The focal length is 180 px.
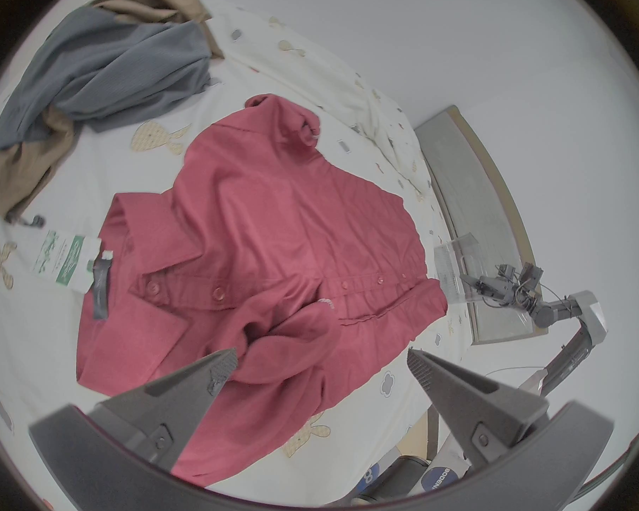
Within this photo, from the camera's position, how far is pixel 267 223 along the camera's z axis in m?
0.20

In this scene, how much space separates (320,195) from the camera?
0.28 m

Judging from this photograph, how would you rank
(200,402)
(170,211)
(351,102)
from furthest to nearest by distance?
(351,102) > (170,211) > (200,402)

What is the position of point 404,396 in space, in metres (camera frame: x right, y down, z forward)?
(0.171, 0.283, 0.289)

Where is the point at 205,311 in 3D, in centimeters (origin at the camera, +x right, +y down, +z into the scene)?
(-10.0, 4.9, 14.1)

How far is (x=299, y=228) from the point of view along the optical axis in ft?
0.75

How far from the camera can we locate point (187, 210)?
132 mm

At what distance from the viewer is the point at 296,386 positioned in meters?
0.16

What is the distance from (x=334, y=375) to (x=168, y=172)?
31.1cm

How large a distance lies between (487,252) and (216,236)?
1.16m

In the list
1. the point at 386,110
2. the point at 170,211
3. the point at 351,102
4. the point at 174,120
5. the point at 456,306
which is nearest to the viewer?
the point at 170,211

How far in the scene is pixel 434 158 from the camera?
3.369 ft

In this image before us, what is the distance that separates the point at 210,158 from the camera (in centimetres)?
16.6

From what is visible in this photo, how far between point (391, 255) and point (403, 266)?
55 millimetres

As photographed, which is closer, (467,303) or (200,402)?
(200,402)

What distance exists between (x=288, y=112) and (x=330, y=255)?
209 mm

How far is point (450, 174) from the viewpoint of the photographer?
0.95 metres

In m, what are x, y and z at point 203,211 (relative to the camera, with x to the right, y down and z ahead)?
(-0.101, -0.039, 0.142)

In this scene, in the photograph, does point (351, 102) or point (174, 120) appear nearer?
point (174, 120)

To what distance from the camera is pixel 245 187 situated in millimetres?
196

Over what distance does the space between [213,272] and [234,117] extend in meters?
0.18

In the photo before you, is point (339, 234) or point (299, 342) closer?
point (299, 342)

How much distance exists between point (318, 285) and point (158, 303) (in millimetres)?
163
